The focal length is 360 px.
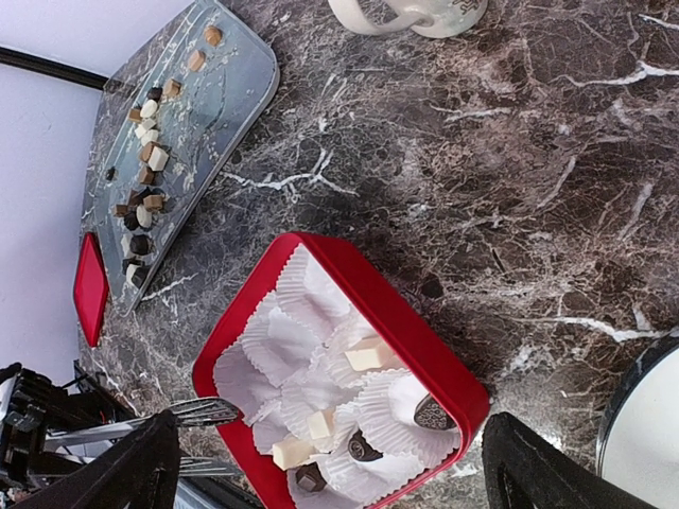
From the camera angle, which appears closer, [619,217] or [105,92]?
[619,217]

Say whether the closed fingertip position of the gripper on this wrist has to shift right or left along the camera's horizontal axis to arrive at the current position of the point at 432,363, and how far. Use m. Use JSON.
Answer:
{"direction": "right", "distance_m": 0.059}

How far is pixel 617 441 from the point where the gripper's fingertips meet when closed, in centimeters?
13.7

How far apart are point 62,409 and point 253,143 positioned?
0.315 m

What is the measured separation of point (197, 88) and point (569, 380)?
50.1 cm

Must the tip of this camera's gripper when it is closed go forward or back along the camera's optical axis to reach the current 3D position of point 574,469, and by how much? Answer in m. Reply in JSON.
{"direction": "back", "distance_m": 0.037}

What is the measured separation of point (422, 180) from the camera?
0.817ft

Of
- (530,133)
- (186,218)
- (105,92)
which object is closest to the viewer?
(530,133)

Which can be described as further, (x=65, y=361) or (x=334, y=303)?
(x=65, y=361)

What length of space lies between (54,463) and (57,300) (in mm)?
657

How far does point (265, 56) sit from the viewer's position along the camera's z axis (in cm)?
35.3

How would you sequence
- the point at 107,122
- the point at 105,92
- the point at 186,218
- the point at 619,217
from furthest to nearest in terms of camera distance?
the point at 105,92 → the point at 107,122 → the point at 186,218 → the point at 619,217

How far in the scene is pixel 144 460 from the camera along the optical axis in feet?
0.239

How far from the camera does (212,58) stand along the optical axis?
415 mm

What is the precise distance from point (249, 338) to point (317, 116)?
208 millimetres

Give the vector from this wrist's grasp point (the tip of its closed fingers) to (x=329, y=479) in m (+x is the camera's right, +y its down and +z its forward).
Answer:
(0.000, 0.129, 0.161)

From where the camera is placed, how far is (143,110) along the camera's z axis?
48.7 cm

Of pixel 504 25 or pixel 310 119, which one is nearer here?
pixel 504 25

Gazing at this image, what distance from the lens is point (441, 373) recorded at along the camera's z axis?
192 millimetres

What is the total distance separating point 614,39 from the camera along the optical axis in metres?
0.164

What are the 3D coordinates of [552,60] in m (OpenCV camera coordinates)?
(0.153, -0.133, 0.193)

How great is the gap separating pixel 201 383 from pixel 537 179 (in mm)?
316

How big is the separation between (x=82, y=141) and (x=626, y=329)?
3.410 ft

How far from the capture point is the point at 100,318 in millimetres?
592

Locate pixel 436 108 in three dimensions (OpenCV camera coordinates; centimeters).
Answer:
(7.9, -10.7, 24.4)

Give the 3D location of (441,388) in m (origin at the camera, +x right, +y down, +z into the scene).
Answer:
(0.060, 0.071, 0.179)

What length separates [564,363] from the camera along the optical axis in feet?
0.603
